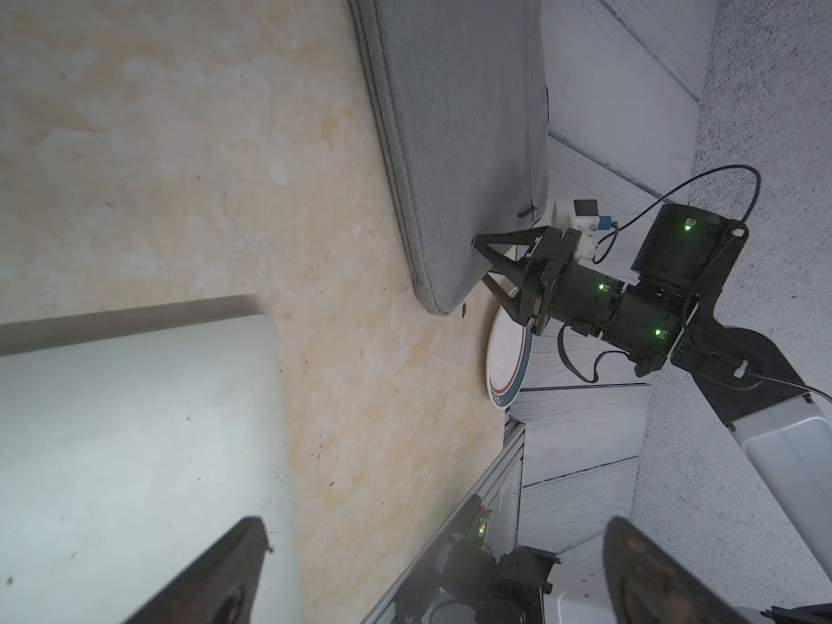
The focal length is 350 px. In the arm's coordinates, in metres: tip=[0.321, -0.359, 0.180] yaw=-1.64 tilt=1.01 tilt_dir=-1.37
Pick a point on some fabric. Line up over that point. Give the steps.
Fabric: at (451, 55)
Where the gripper would land: (170, 393)
Error right in the image ~ 0.223 m
Error up in the image ~ 0.206 m
Image right, in the arm's axes = (cos(yaw), sin(yaw)) = (cos(-1.64), sin(-1.64)) = (-0.069, -0.998)
Image up, in the arm's axes = (-sin(yaw), cos(yaw)) = (0.998, -0.069)
Move = error right * image right + error up * image up = 0.223 * (-0.069, -0.998) + 0.206 * (0.998, -0.069) = (0.190, -0.237) m
New position = tip + move = (0.321, -0.359) + (0.190, -0.237) = (0.511, -0.596) m
Length of the move = sqrt(0.190**2 + (-0.237)**2) = 0.304 m
Lined up already (within 0.02 m)? 0.304 >= 0.02, so no
